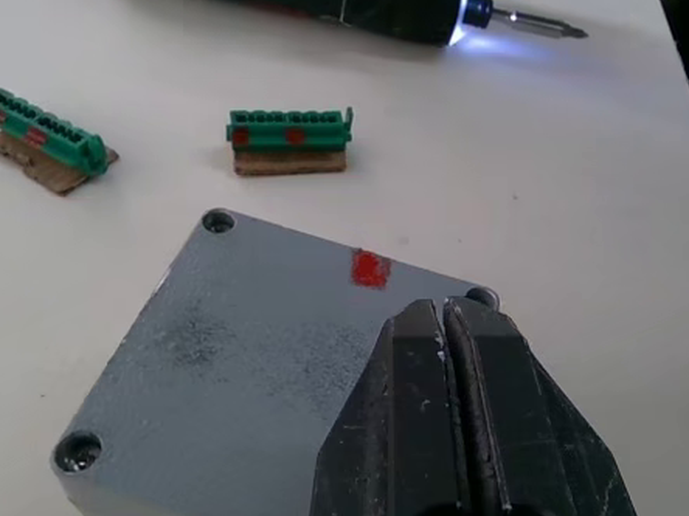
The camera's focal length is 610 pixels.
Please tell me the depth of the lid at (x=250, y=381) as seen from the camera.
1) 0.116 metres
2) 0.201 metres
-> 1
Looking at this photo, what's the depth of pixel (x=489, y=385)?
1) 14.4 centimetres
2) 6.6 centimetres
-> 2
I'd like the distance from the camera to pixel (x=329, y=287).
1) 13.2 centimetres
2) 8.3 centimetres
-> 1
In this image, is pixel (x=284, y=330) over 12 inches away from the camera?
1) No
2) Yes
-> 1
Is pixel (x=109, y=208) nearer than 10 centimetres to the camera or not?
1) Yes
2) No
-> 2
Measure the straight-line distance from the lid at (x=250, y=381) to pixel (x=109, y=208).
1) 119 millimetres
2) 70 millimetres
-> 1
